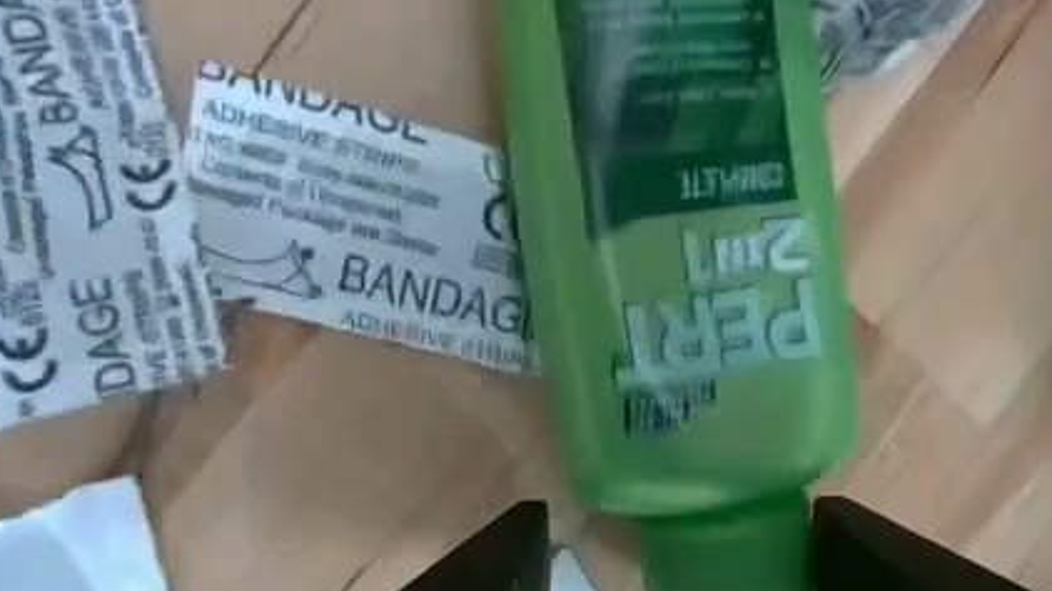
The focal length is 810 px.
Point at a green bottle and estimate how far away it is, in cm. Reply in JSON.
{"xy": [664, 86], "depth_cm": 9.9}
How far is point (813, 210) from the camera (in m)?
0.100
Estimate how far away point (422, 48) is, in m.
0.107
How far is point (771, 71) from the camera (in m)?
0.100
